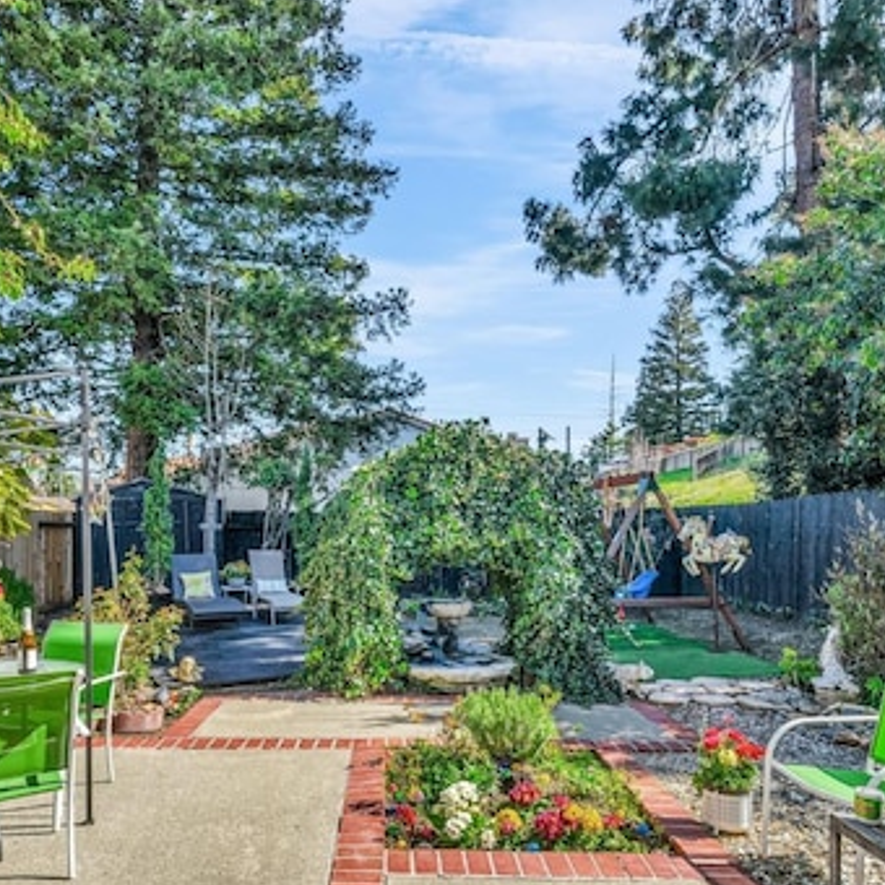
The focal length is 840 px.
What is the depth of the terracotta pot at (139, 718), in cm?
568.4
